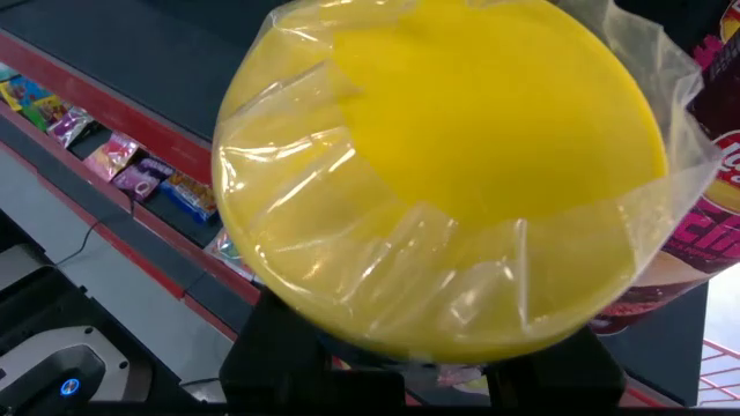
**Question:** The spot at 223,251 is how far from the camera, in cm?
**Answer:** Around 75.7 cm

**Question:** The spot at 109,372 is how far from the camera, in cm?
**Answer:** Around 36.4 cm

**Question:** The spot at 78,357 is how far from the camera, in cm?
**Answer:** Around 37.7 cm

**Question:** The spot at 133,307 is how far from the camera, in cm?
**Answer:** Around 117.3 cm

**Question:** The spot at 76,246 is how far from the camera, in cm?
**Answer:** Around 127.0 cm

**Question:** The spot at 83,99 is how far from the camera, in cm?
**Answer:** Around 43.9 cm

